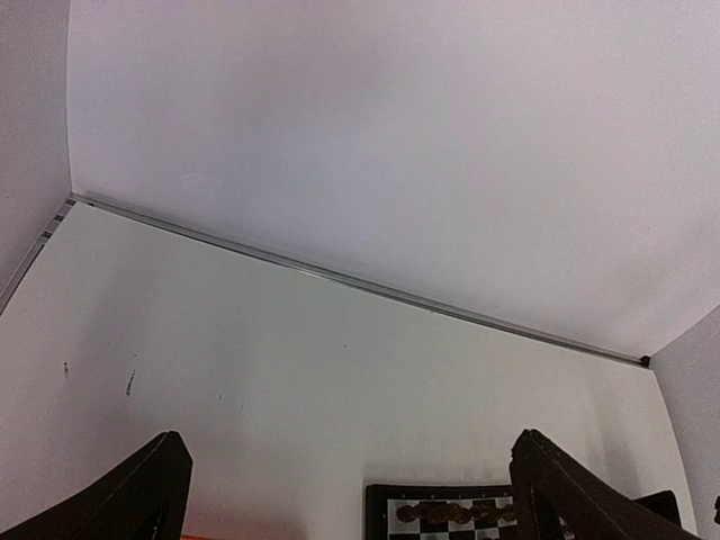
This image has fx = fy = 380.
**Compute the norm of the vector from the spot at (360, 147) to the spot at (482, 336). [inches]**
12.2 in

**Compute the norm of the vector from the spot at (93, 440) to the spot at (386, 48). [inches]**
16.0 in

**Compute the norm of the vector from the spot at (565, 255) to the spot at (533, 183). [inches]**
5.6 in

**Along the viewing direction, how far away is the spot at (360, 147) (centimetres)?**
36.3 cm

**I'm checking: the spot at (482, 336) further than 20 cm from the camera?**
Yes

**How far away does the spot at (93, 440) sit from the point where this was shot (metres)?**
0.241 m

